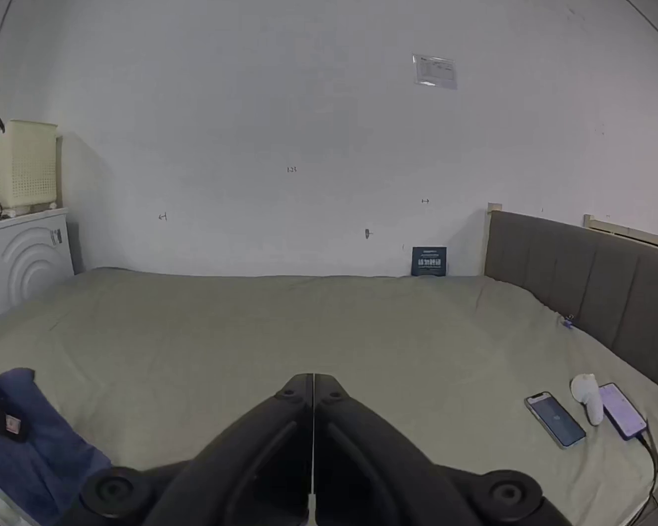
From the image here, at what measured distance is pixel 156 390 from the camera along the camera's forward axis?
0.45 meters

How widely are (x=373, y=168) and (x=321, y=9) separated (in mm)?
836

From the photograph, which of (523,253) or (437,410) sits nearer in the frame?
(437,410)

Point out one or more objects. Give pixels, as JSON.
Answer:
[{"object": "padded grey headboard", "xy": [614, 274]}]

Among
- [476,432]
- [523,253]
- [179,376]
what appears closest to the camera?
[476,432]

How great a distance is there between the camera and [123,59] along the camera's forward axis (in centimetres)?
95.7

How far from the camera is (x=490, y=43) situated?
1030 millimetres

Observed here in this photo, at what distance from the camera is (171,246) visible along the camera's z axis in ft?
4.06

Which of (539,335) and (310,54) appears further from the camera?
(310,54)

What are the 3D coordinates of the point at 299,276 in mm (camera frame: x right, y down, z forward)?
(-130, 58, 1224)

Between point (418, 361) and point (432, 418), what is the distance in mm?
177

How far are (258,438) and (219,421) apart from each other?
435 millimetres

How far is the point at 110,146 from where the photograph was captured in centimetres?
108.8

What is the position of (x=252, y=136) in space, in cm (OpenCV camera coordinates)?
(-33.2, -55.4, 113.2)

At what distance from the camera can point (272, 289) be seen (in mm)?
1055

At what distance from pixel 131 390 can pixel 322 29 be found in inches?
58.78

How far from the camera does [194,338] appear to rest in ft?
2.14

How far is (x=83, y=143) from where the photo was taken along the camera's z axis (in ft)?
3.50
